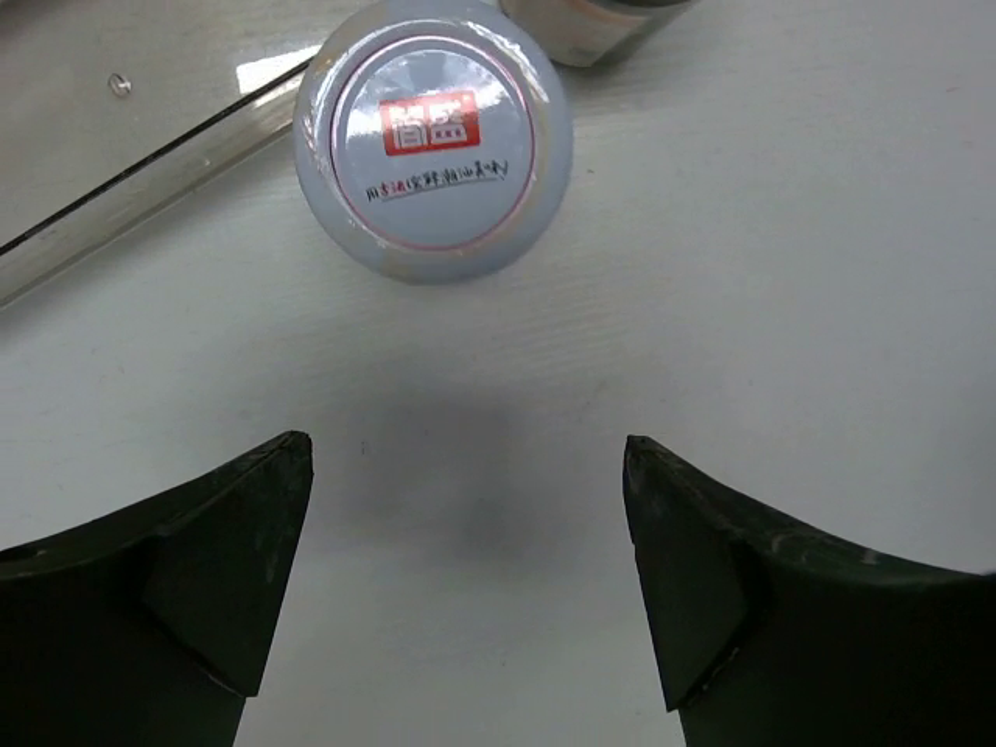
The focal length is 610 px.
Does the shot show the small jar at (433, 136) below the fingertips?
No.
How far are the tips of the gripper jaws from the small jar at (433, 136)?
~7.2 cm.
